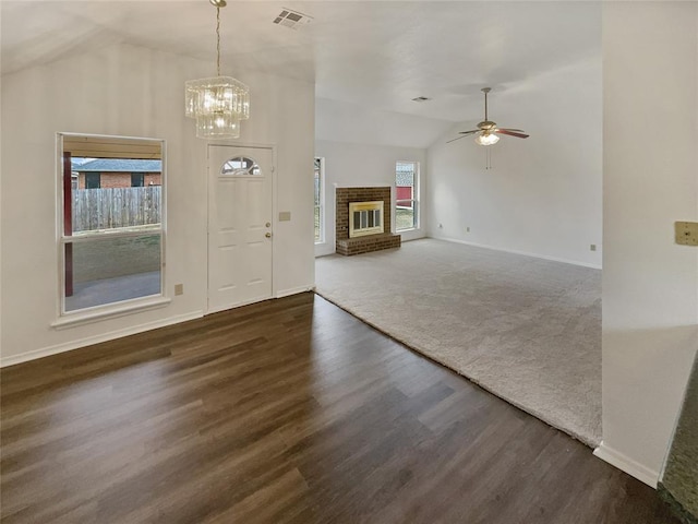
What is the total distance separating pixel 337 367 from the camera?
3.05 m

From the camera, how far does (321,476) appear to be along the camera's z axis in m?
1.91

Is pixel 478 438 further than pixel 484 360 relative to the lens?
No

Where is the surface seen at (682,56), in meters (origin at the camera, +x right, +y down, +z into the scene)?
(1.52, -0.94, 1.65)

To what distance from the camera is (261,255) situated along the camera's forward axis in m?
4.67

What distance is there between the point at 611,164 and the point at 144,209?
396cm

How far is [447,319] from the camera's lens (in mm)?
4047

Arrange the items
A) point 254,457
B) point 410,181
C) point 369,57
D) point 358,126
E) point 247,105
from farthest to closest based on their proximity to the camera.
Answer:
point 410,181, point 358,126, point 369,57, point 247,105, point 254,457

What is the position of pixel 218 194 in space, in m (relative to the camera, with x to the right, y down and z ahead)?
(-1.51, -0.78, 4.20)

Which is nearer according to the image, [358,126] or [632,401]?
[632,401]

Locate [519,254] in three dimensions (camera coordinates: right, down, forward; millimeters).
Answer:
(3636, -151, 7691)

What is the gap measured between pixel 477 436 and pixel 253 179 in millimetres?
3641

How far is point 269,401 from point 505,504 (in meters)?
1.57

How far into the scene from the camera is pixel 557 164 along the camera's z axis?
6.99 metres

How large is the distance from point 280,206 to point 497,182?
18.1 ft

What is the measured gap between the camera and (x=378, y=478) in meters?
1.90

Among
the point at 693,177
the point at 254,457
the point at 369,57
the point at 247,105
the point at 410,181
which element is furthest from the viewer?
the point at 410,181

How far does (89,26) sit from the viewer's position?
9.00 feet

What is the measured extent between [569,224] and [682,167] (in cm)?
593

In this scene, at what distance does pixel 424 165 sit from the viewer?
31.6ft

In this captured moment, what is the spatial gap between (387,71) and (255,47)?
1.60 meters

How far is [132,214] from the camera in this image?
370 cm

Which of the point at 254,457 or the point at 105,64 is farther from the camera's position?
the point at 105,64
